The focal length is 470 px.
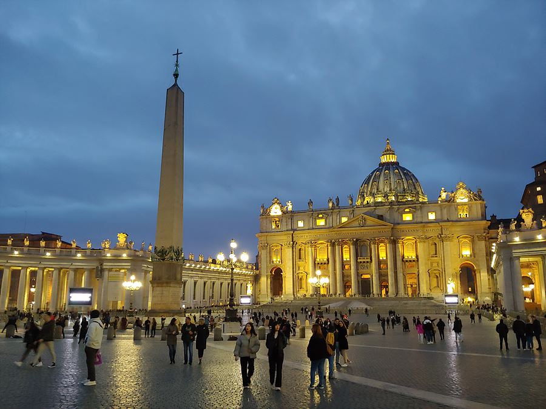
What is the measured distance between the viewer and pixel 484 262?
255 feet

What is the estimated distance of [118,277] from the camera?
59344mm

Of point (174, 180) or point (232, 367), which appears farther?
point (174, 180)

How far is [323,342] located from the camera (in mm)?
9961

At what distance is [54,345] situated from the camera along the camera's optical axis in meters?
19.4

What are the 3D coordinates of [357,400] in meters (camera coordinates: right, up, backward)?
(1.60, -3.72, -8.87)

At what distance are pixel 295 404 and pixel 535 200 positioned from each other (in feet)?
252

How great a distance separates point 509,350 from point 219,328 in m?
13.1

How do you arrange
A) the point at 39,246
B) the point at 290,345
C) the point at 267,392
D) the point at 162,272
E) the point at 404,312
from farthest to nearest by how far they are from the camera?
the point at 39,246 > the point at 404,312 > the point at 162,272 > the point at 290,345 > the point at 267,392

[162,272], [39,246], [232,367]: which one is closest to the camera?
[232,367]

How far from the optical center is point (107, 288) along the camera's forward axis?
5822 centimetres

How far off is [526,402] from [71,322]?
37.7 m

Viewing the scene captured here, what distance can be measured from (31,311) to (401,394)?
53812 mm

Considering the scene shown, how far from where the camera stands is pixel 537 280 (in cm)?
5828

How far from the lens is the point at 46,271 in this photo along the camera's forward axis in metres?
61.8

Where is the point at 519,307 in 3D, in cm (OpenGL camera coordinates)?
(2254, -945, -4284)

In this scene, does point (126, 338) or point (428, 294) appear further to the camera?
point (428, 294)

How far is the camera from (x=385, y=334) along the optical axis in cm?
2873

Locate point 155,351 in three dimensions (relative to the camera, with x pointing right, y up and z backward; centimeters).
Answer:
(-441, -551, -1756)

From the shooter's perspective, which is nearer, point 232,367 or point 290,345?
point 232,367

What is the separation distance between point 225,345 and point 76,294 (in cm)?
2104

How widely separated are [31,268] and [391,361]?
5272cm

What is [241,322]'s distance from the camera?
3506 centimetres
